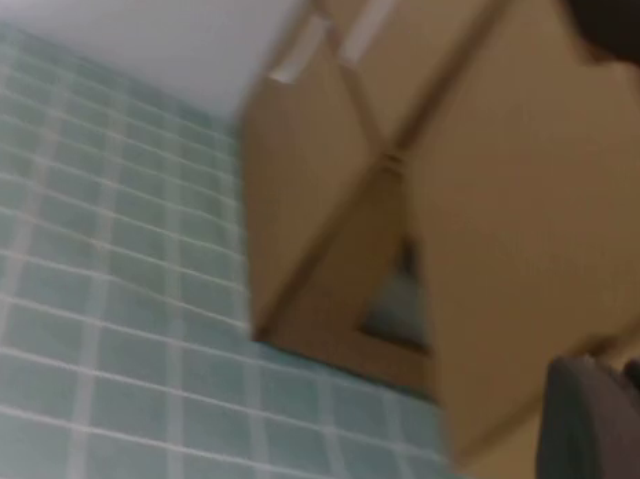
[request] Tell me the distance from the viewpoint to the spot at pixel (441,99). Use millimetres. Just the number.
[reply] 441
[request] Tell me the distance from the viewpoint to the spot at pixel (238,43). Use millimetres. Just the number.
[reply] 718
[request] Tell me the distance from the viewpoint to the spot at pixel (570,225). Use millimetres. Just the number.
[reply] 320
